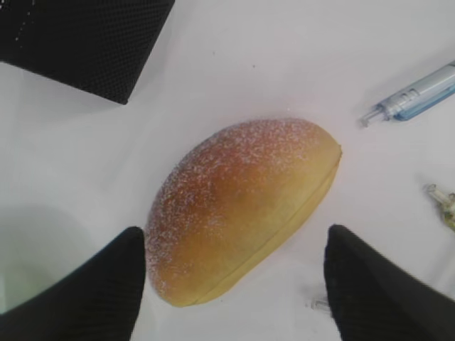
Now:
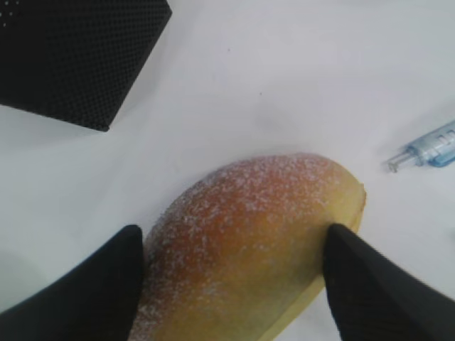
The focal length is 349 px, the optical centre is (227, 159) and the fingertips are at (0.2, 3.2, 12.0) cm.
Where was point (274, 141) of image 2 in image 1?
[266, 106]
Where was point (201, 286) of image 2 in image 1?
[206, 218]
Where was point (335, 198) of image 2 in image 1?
[314, 155]
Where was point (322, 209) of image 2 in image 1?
[302, 164]
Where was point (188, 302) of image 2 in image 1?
[196, 229]
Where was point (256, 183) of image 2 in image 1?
[250, 142]
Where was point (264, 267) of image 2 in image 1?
[254, 206]
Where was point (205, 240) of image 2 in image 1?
[209, 184]
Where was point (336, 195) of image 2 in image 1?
[315, 152]
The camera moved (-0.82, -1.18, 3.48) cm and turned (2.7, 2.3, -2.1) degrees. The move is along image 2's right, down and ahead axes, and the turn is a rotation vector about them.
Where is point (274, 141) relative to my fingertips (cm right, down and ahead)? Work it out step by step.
Match in image 1: (266, 106)
Lens distortion: small
Without the rotation = (266, 106) rotated by (-2.7, -2.3, 2.1) degrees = (253, 124)
Disparity in x = 253 - 274 = -21 px
Pixels from centre = 253 - 227 = 26 px
Depth = (focal length * move right - pixels from centre * move ahead) / disparity = (349 * (-0.82) - 26 * 3.48) / (-21) = (-286.18 - 90.48) / (-21) = -376.66 / (-21) = 17.9 cm
Right of the camera = (x - centre x) * depth / focal length = (274 - 227) * 17.9 / 349 = 2.4 cm
Down from the camera = (y - centre y) * depth / focal length = (141 - 159) * 17.9 / 349 = -0.9 cm
Offset = (right, down, depth) - fingertips = (2.4, -0.9, 17.9) - (0.2, 3.2, 12.0) = (2.2, -4.1, 5.9) cm
Would closing now pinch that exact spot? no
